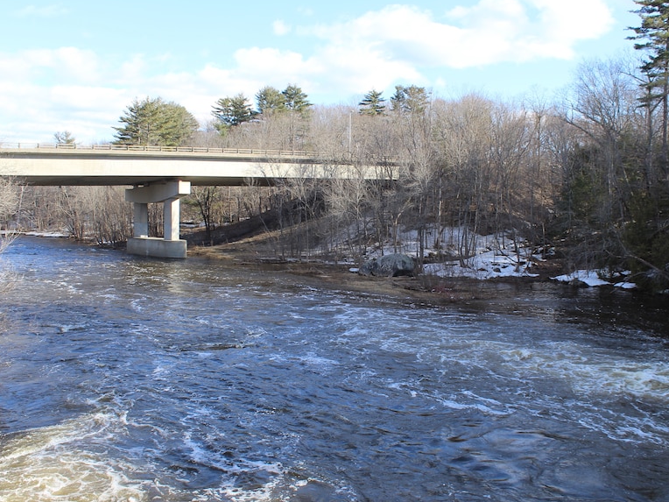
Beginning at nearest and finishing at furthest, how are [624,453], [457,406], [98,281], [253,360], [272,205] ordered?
1. [624,453]
2. [457,406]
3. [253,360]
4. [98,281]
5. [272,205]

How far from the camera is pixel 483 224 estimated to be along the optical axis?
150 feet

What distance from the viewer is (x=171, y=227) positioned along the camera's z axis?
52084 mm

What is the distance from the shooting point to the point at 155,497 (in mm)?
8877

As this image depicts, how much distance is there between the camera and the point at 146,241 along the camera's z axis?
52.8m

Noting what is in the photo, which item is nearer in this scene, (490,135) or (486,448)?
(486,448)

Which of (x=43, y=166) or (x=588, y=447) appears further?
(x=43, y=166)

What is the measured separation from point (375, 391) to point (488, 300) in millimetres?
14859

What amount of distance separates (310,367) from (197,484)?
21.5ft

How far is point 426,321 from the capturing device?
21.7 m

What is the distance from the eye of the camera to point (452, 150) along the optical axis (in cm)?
4077

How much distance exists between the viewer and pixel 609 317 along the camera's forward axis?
22.5m

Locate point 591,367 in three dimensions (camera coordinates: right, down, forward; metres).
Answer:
(6.68, 3.03, 15.22)

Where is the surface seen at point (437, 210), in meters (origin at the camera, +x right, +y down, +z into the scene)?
(7.75, -3.03, 44.45)

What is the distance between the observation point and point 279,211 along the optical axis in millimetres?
50966

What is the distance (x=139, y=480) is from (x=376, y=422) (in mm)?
4574

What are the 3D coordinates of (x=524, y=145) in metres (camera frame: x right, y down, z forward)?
(14.77, -8.18, 45.74)

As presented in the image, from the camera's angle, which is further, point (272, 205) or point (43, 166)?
point (272, 205)

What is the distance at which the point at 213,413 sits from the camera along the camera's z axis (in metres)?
12.4

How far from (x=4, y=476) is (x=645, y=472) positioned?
10.2m

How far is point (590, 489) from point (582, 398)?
169 inches

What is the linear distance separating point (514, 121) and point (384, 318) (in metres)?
28.9

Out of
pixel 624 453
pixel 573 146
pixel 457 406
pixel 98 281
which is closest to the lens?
pixel 624 453
